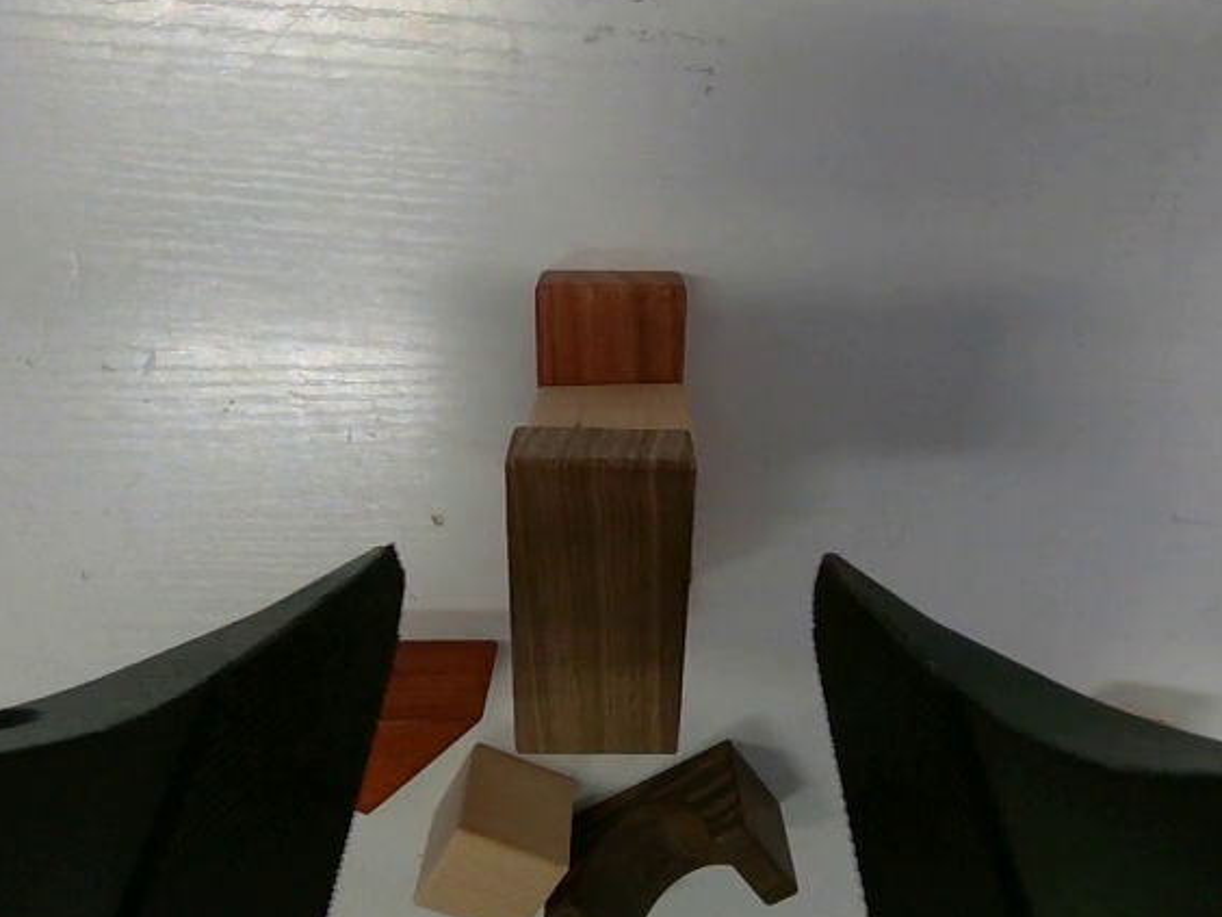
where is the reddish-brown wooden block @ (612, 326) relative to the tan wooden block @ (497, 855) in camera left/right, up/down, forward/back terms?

Right: 2.9 cm, up: 12.2 cm, back: 3.8 cm.

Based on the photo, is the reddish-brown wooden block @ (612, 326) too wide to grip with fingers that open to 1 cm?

Yes.

